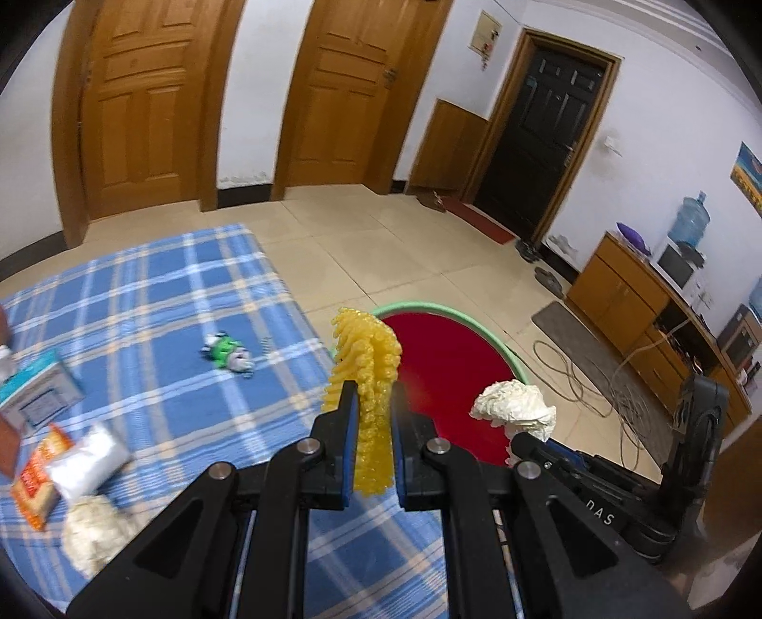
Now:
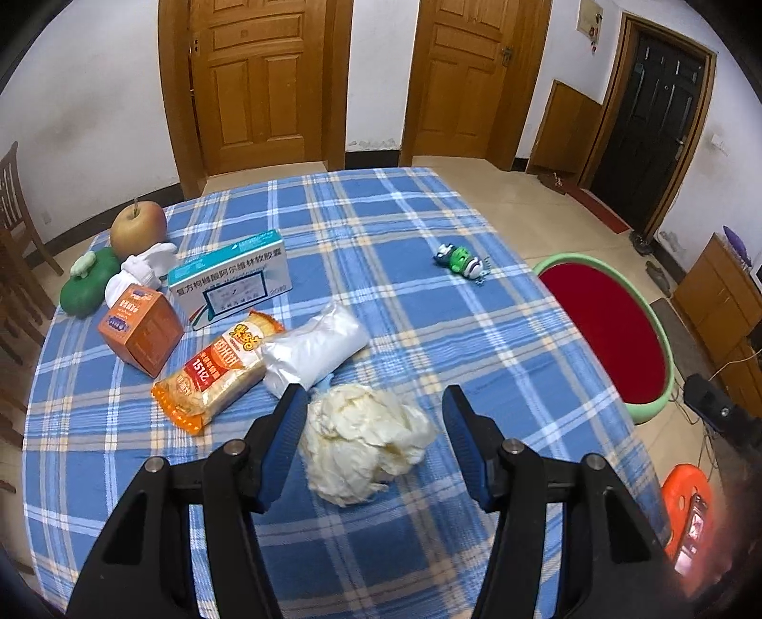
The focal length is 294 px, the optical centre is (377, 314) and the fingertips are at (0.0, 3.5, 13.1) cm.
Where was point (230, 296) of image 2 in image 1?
[39, 410]
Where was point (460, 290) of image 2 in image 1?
[224, 387]
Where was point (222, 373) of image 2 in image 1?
[39, 485]
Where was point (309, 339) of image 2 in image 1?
[74, 461]
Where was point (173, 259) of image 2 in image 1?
[11, 364]
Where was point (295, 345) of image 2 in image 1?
[63, 468]
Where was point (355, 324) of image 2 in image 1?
[111, 442]
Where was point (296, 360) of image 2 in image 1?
[65, 480]
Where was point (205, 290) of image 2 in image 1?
[20, 408]
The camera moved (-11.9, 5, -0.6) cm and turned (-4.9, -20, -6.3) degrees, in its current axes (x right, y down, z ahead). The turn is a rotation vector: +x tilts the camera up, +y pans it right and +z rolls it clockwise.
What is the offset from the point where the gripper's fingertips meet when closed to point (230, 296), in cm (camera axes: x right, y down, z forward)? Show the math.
Match in image 1: (39, 410)
Lens distortion: too large to triangulate
Depth ≈ 19.6 cm
Right of the camera ≈ -10.8 cm
Down from the camera ≈ -1.4 cm
Offset = (right, down, depth) - fingertips = (-10.8, -1.4, 19.6) - (0.0, 3.5, 13.1) = (-10.8, -4.9, 6.5) cm
Is that point where the fingertips would close? no
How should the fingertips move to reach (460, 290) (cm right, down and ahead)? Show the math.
Match in image 1: (224, 387)
Lens distortion: too large to triangulate
Depth ≈ 24.4 cm
Right of the camera ≈ 7.1 cm
Down from the camera ≈ -2.1 cm
Offset = (right, down, depth) - fingertips = (7.1, -2.1, 24.4) - (0.0, 3.5, 13.1) = (7.1, -5.6, 11.3) cm
Is that point where the fingertips would close? no
